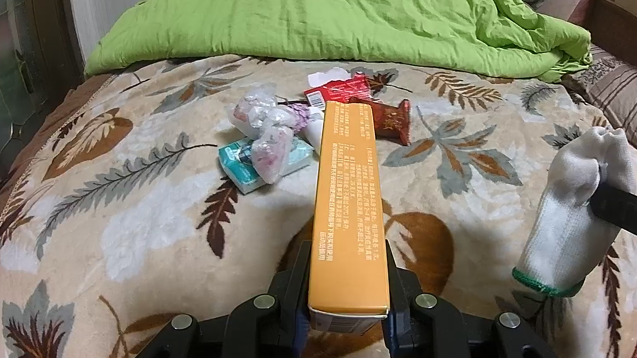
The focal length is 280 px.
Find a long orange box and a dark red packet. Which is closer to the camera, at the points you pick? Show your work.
Long orange box: at (347, 201), depth ≈ 9.8 cm
Dark red packet: at (392, 121), depth ≈ 28.4 cm
Comparison: 9.8 < 28.4
Closer to the camera: long orange box
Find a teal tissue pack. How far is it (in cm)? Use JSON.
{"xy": [239, 161], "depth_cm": 23.0}
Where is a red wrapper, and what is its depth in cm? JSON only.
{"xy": [343, 89], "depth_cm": 34.7}
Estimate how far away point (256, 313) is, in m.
0.073
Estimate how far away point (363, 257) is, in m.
0.085
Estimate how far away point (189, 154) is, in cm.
24.7
